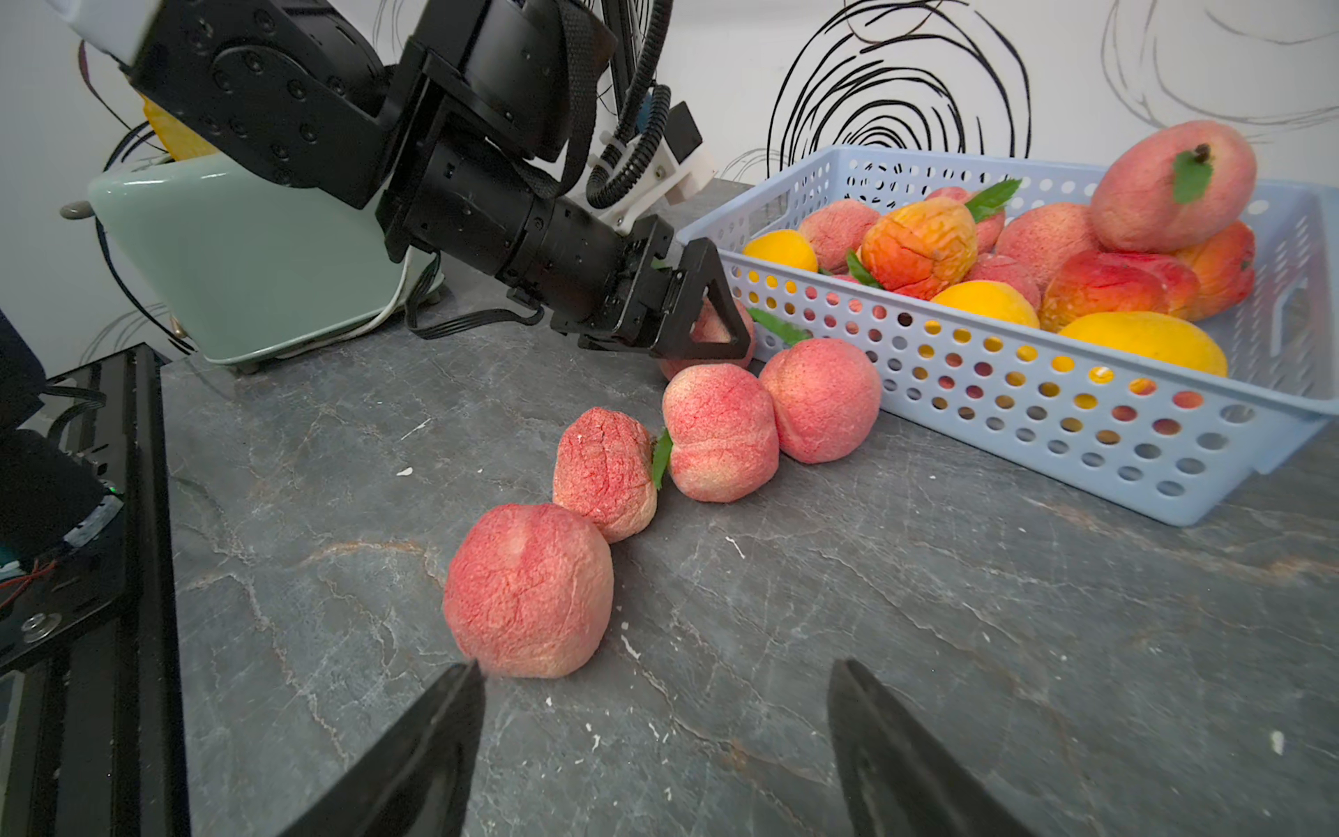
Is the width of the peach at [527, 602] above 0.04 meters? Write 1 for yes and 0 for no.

1

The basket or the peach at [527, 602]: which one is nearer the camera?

The peach

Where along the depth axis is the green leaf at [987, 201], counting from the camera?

0.365 meters

